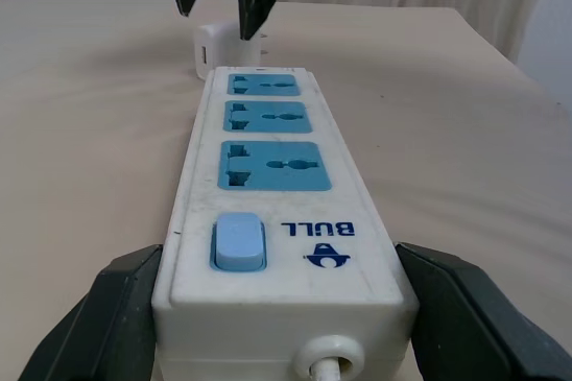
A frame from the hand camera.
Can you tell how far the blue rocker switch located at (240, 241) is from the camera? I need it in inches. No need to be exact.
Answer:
~4 in.
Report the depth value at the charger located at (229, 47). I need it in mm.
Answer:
~287 mm.
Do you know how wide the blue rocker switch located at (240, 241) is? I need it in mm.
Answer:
~12 mm.
